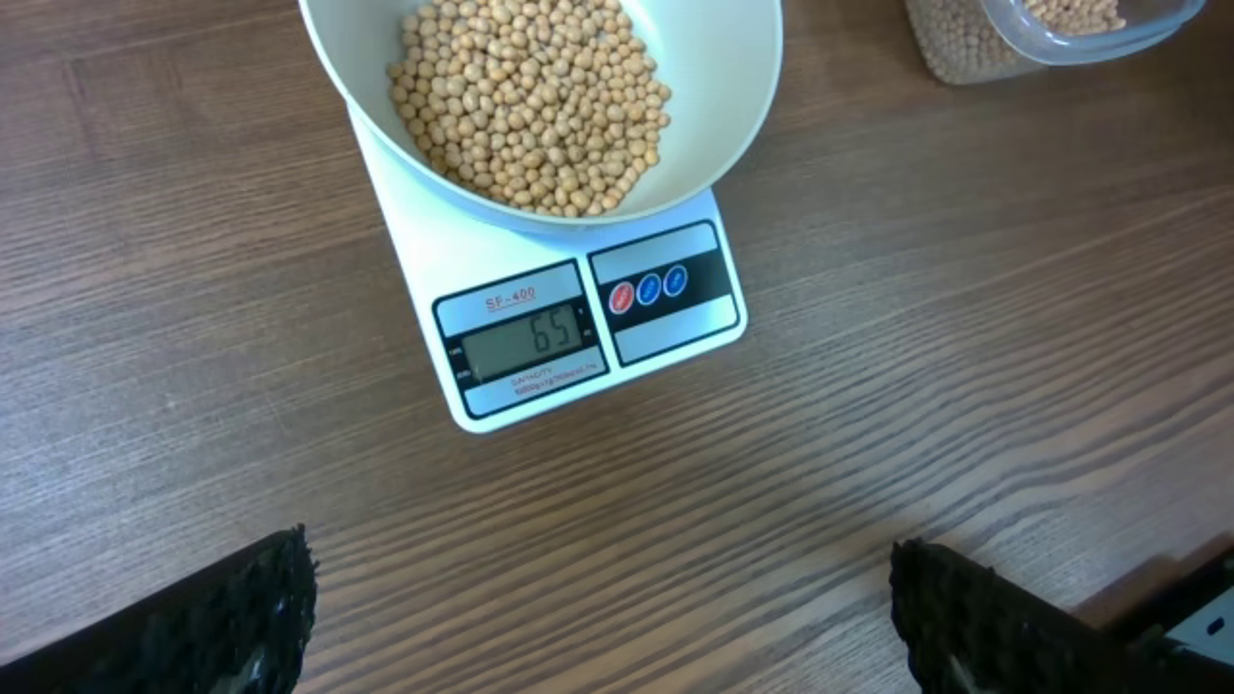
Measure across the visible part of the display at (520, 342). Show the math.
Actual span ≈ 5.1 cm
Opposite edges: (469, 361), (576, 322)
Apparent span = √((576 - 469)² + (361 - 322)²) = 114 px
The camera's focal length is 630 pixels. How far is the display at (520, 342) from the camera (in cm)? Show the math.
Depth = focal length × actual span / apparent span = 630 × 5.1 / 114 = 28.2 cm
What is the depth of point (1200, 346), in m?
0.43
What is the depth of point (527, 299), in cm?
28.1
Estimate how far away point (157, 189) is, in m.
0.26
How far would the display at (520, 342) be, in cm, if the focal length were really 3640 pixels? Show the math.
Depth = focal length × actual span / apparent span = 3640 × 5.1 / 114 = 162.8 cm
